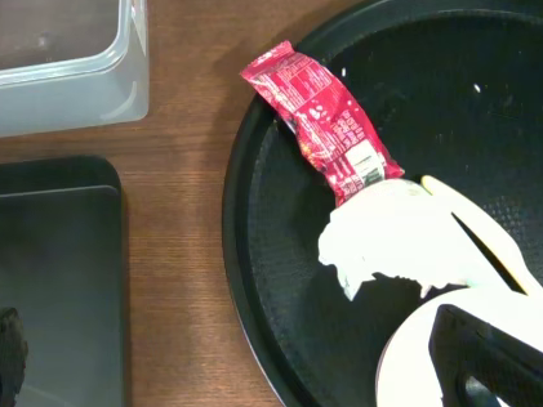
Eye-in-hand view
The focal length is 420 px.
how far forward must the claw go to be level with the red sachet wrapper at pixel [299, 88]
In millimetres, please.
204 millimetres from the fingertips.
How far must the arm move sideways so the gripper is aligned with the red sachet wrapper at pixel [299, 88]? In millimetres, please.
Just about 45 millimetres to the right.
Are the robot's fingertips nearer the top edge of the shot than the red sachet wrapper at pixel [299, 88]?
No.
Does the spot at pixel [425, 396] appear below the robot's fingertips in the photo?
Yes.
